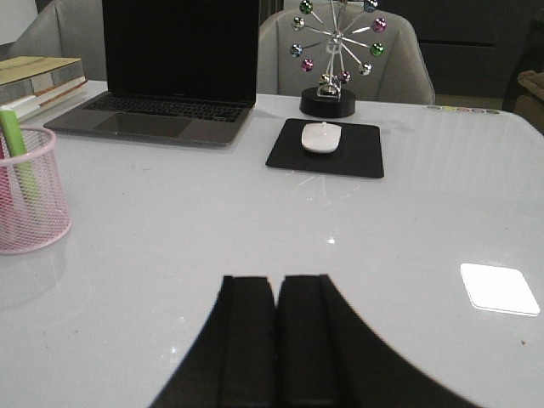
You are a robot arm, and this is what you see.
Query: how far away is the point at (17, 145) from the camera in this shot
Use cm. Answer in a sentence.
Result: It's roughly 40.7cm from the lens.
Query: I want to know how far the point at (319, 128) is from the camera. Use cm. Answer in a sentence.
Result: I'd say 64.8cm.
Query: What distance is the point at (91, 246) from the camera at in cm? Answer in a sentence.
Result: I'd say 41.6cm.
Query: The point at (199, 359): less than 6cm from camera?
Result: no
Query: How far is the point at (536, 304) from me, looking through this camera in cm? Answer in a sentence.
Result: The camera is 36.7cm from the point at (536, 304).
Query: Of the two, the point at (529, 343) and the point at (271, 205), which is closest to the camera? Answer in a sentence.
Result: I'd say the point at (529, 343).
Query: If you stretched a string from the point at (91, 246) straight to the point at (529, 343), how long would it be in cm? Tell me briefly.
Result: Roughly 39.4cm in a straight line.
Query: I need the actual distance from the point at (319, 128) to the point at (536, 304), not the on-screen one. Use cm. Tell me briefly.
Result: 37.7cm or so.
